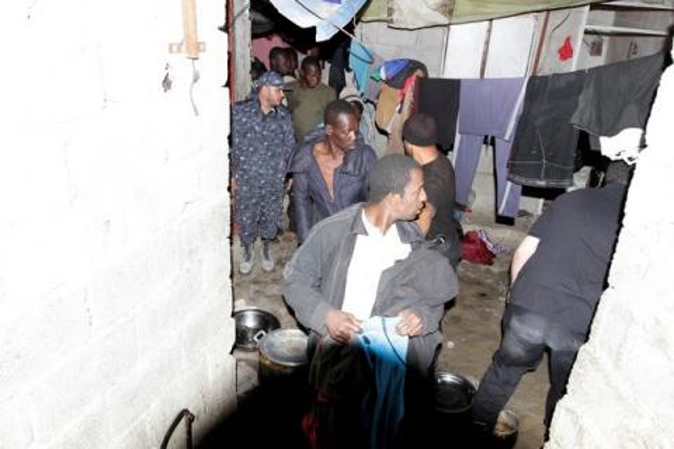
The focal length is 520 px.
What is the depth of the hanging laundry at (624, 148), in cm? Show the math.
Edge pixels: (599, 146), (642, 146)
Real size ~ 29.8 cm
Size in the image = 642 - 599 = 43 px
Depth = focal length * real size / size in the image = 520 * 29.8 / 43 = 360.4 cm
